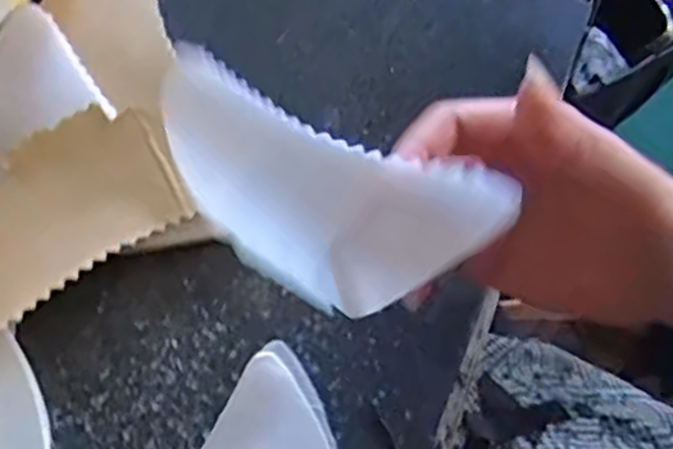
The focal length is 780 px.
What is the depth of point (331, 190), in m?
0.27
